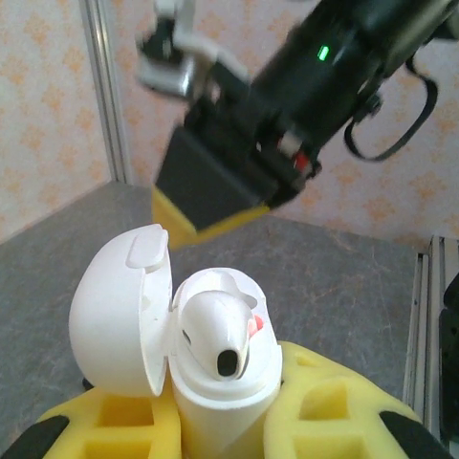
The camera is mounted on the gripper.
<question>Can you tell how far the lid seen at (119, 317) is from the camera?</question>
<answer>~5.8 cm</answer>
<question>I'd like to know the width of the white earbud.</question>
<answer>~1.3 cm</answer>
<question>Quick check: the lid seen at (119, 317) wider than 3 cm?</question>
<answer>no</answer>
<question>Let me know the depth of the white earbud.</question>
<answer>~6.4 cm</answer>
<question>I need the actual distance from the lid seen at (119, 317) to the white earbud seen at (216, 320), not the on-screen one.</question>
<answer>~1.6 cm</answer>
